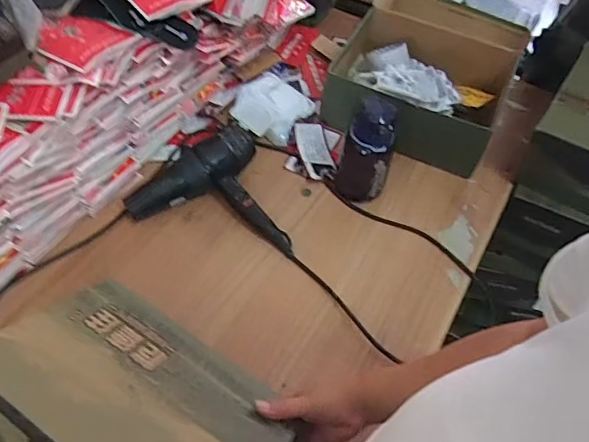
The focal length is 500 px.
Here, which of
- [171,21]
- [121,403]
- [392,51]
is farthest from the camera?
[392,51]

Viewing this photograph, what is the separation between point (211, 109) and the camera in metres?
0.98

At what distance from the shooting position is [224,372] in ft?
1.92

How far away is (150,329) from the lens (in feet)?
1.99

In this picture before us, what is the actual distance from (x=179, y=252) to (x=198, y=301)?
0.314 ft

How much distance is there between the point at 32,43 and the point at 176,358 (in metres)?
0.48

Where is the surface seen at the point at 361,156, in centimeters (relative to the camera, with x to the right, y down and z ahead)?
(11.2, -10.7, 83.4)

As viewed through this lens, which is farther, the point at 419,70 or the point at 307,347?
the point at 419,70

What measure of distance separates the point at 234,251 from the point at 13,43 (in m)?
0.43

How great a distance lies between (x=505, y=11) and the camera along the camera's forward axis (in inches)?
80.92

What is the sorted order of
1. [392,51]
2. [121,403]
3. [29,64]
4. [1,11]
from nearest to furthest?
[121,403], [1,11], [29,64], [392,51]

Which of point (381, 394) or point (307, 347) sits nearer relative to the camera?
point (381, 394)

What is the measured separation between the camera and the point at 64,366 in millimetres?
515

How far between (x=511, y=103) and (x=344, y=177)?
47.5cm

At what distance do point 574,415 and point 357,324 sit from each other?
56.2 cm

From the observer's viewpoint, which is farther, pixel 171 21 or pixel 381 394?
pixel 171 21

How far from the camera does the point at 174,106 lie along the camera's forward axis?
94.4 cm

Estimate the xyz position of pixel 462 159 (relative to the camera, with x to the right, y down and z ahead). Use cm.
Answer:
(33.1, -12.2, 98.4)

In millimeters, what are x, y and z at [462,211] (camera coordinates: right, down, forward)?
(311, -18, 922)

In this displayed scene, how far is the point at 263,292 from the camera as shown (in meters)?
0.78

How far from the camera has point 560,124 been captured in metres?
0.85

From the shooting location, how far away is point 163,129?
93.2 centimetres

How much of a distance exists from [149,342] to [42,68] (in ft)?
1.42
